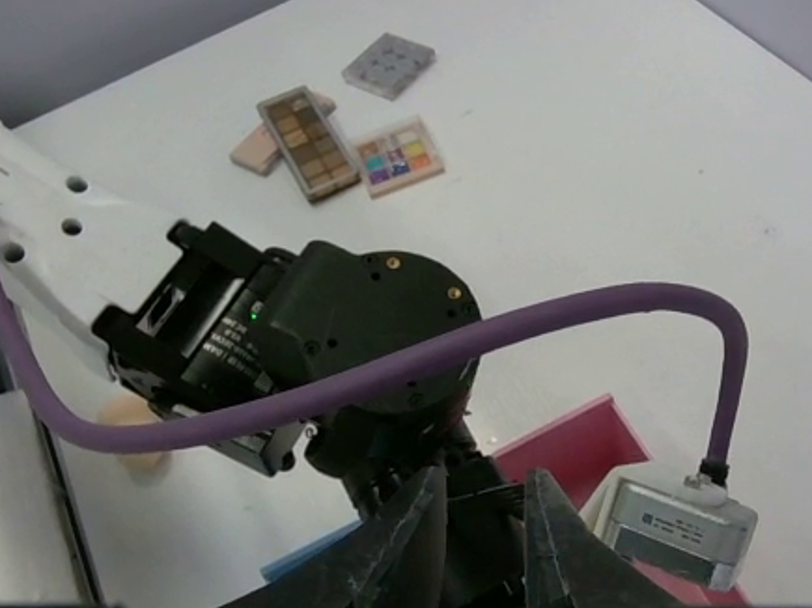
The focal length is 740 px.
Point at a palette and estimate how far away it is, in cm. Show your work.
Position in the image: (318, 159)
Endpoints: (282, 158), (332, 129)
Size in pixels = √((332 - 282)² + (158 - 129)²) = 58 px
True size ≈ 5.4 cm
Depth = focal length · true size / size in pixels = 740 · 5.4 / 58 = 68.9 cm
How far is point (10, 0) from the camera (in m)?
0.725
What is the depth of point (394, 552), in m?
0.101
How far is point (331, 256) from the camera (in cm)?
22.7
